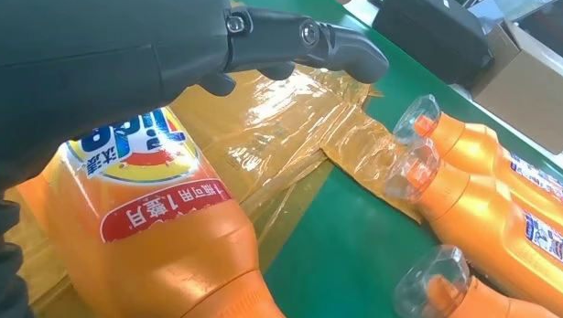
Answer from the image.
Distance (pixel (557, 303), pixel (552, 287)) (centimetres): 1.4
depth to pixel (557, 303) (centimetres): 30.3
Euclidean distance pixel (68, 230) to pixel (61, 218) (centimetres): 0.7
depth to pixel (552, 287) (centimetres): 30.2
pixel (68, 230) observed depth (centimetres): 16.2
